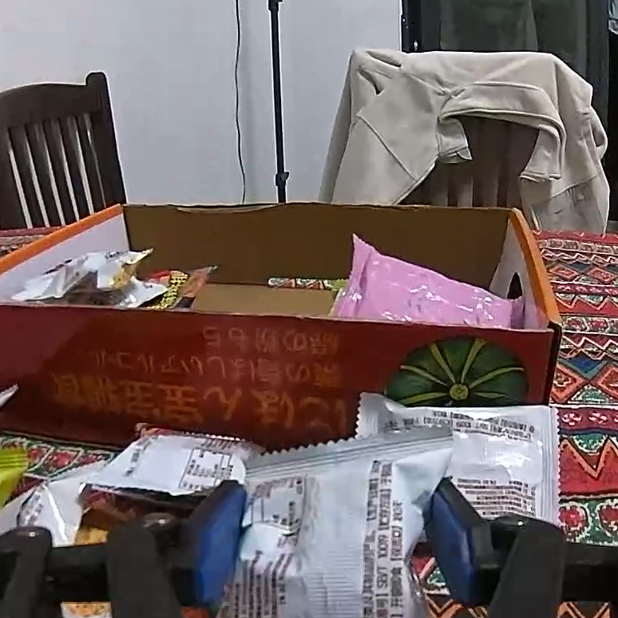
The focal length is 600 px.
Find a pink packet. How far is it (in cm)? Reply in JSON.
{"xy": [385, 287], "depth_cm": 27.0}
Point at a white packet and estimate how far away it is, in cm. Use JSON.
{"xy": [505, 463], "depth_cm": 21.3}
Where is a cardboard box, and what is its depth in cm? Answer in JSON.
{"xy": [261, 362], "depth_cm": 24.7}
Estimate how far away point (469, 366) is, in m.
0.229
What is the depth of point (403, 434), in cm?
14.6
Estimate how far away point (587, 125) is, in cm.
100.7
